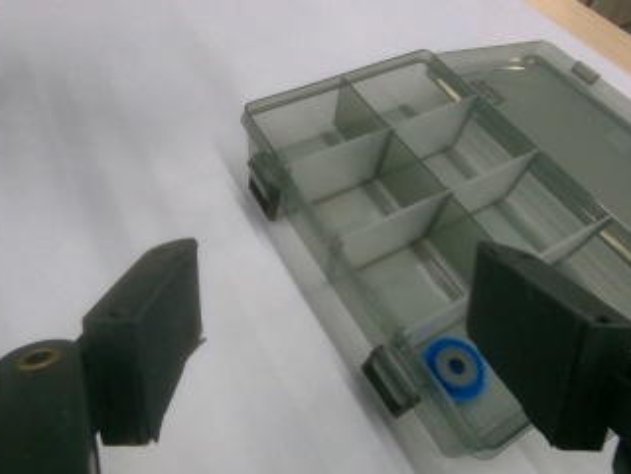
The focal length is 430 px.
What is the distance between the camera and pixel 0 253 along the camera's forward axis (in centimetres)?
20.9

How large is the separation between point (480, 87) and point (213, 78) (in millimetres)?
184

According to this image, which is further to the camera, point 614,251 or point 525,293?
point 614,251

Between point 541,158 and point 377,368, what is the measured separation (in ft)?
0.468

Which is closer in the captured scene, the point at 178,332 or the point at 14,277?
the point at 178,332

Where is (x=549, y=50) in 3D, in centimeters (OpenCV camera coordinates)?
(18.0, -14.4, 33.8)

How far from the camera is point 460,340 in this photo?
0.658 ft

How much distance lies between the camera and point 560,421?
74mm

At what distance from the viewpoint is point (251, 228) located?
0.232m

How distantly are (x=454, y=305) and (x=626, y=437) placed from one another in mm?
107

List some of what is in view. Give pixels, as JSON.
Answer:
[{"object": "small blue ring-shaped washer", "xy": [454, 370]}]

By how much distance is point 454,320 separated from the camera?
0.202 meters

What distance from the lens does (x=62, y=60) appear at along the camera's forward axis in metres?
0.289

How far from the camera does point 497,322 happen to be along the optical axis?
9.1cm

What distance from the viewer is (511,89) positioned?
310 mm

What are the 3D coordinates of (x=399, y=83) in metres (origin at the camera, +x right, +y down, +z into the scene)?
(0.053, -0.096, 0.273)

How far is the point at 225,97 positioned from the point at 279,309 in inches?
6.14
